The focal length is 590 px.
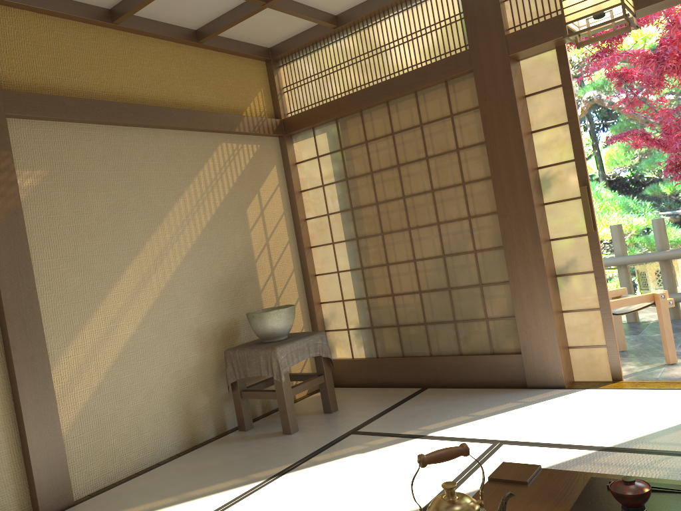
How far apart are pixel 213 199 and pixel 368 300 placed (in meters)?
1.49

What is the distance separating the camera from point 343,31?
4.76 metres

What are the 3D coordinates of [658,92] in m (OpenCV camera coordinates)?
(3.66, -1.88, 6.78)

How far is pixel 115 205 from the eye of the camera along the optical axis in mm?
3842

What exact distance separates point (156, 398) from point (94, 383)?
18.0 inches

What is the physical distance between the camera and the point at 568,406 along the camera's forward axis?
351 cm

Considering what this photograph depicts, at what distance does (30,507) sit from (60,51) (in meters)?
2.69

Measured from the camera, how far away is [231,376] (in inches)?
164

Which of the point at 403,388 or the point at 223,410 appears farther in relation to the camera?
the point at 403,388

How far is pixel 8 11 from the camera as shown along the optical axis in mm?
3463

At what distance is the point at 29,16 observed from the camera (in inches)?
140

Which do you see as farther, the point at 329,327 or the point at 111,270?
the point at 329,327

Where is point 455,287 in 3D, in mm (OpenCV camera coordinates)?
(860, 240, 4394)

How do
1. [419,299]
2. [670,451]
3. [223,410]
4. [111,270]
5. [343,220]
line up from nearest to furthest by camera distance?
[670,451] → [111,270] → [223,410] → [419,299] → [343,220]

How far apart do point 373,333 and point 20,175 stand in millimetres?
2823

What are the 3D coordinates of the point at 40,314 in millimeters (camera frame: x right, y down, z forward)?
(-1681, 329, 3301)

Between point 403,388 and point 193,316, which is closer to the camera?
point 193,316

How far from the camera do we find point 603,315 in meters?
3.89

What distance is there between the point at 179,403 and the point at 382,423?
4.54ft

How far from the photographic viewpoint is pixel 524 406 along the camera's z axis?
3646mm

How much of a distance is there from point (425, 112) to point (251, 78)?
5.19 feet

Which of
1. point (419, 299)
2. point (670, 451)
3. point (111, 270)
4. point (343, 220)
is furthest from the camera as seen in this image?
point (343, 220)

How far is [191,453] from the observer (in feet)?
12.7
